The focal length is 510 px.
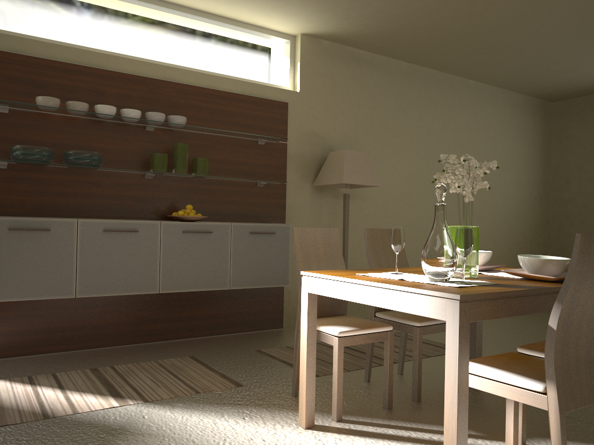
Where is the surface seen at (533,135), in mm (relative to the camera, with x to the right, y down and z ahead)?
(3480, -1273, 7554)

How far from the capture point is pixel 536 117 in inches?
298

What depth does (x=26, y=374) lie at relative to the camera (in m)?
3.41

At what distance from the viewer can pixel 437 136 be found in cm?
639

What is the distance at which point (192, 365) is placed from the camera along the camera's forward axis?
12.1 ft

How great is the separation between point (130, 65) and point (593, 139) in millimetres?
6367

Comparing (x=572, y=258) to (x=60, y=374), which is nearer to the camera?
(x=572, y=258)

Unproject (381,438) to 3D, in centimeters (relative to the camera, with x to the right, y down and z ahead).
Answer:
(41, 105, 249)

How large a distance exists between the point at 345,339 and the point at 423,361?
58.9 inches

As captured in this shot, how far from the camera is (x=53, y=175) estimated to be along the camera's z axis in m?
3.94

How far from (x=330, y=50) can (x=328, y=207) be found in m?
1.68

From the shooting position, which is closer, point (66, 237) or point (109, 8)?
point (66, 237)

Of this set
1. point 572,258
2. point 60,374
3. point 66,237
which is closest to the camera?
point 572,258

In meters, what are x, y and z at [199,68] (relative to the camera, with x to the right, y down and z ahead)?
(-0.90, -1.43, 4.77)

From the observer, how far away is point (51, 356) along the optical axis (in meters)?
3.86

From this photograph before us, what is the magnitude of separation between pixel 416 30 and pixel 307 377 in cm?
387

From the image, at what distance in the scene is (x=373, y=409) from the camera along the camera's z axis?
114 inches

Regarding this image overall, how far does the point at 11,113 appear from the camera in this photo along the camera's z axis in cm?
378

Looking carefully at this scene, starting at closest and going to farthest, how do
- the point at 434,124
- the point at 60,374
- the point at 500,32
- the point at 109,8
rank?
the point at 60,374
the point at 109,8
the point at 500,32
the point at 434,124

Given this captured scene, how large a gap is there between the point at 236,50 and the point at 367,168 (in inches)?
67.5

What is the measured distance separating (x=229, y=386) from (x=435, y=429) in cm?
128

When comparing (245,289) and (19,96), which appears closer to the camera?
(19,96)

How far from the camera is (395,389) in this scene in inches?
129
